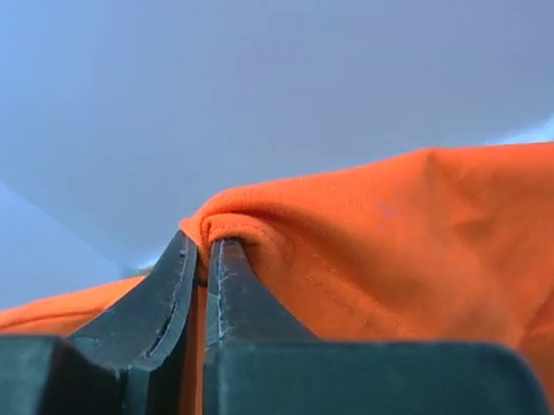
[request] Determine the distance from the surface at [96, 249] to the surface at [226, 121]. Tell me briefly.
[reply] Roughly 482 millimeters in a straight line.
[request] Is the surface at [52, 228] or the surface at [399, 254] the nearer one? Tell me briefly.
[reply] Should be the surface at [399, 254].
[request] Who's closer to the camera, the surface at [96, 249] or the surface at [285, 335]? Tell me briefly.
[reply] The surface at [285, 335] is closer.
[request] In terms of distance from the camera, does the surface at [226, 121] exceed the surface at [309, 226]?
[reply] yes
